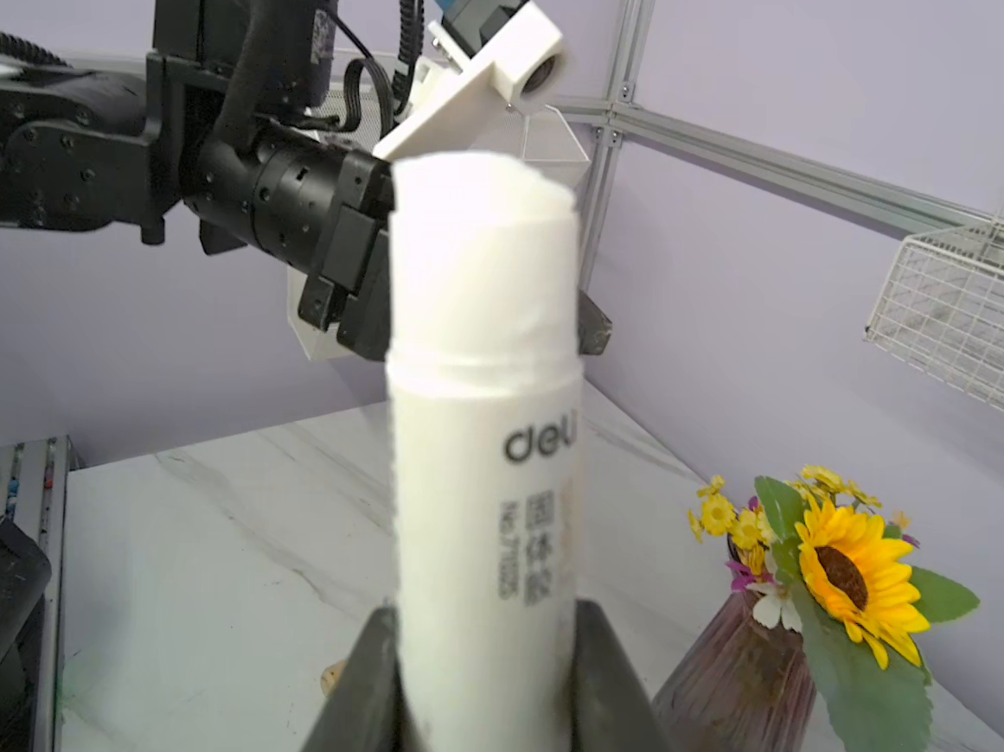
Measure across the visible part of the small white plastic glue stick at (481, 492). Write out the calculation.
Physical span ≈ 2.1 cm
Edges: (395, 492), (573, 492)
Span in the image = 573 − 395 = 178 px
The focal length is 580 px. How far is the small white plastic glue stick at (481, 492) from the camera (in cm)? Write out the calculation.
Distance = focal length × physical span ÷ span in the image = 580 × 2.1 ÷ 178 = 6.8 cm
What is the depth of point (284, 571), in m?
0.57
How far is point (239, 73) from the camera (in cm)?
23.8
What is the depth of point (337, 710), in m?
0.07
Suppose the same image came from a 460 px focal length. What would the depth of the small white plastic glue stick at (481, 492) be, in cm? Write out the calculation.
Distance = focal length × physical span ÷ span in the image = 460 × 2.1 ÷ 178 = 5.4 cm
